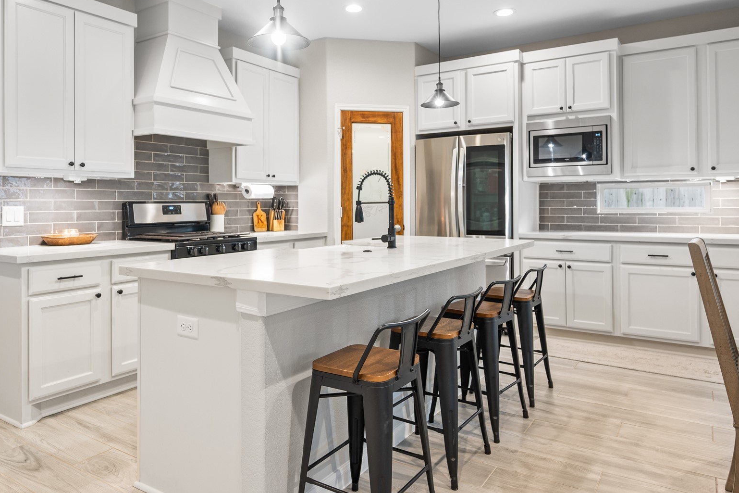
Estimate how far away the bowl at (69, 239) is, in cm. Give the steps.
Endpoints: (41, 237), (96, 237)
True size ≈ 36.4 cm
Size in pixels = 96 − 41 = 55 px
Focal length ≈ 520 px
Depth = focal length × true size ÷ size in pixels = 520 × 36.4 ÷ 55 = 344.1 cm
